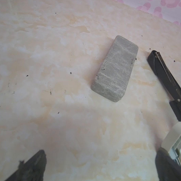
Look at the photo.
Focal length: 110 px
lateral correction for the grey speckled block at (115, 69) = right
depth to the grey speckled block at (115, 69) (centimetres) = 23.8
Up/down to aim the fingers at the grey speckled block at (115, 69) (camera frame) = up
